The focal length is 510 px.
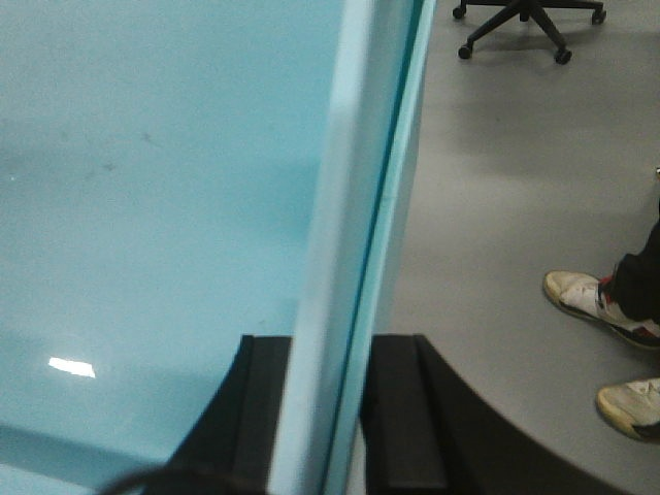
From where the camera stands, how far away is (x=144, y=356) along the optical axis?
20.6 centimetres

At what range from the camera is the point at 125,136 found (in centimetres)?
22.2

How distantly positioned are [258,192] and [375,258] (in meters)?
0.102

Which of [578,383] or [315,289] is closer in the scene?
[315,289]

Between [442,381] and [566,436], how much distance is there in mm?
1151

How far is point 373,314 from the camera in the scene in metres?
0.109

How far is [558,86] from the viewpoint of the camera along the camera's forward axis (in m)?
1.882

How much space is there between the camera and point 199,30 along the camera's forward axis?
0.221 metres

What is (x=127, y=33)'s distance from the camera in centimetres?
22.5

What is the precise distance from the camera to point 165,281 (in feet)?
0.689

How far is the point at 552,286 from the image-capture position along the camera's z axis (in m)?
1.300

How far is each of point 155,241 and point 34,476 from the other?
0.326 feet

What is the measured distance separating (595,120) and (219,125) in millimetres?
1805

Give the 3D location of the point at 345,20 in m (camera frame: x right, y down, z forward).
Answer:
(0.003, -0.036, 0.088)

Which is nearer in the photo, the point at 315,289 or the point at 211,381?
the point at 315,289

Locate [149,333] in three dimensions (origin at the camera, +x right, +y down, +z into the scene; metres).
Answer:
(-0.073, 0.042, 0.207)

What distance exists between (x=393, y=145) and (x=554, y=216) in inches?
58.14

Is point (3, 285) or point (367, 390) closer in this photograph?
point (367, 390)

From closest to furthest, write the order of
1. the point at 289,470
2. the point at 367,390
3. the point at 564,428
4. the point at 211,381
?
1. the point at 289,470
2. the point at 367,390
3. the point at 211,381
4. the point at 564,428

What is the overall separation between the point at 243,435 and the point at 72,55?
0.207 meters

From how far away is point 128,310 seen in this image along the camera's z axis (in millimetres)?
211

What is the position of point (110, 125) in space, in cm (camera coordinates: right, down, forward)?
(-9.5, -4.6, 22.3)

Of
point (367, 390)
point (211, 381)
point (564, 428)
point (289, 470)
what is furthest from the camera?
point (564, 428)
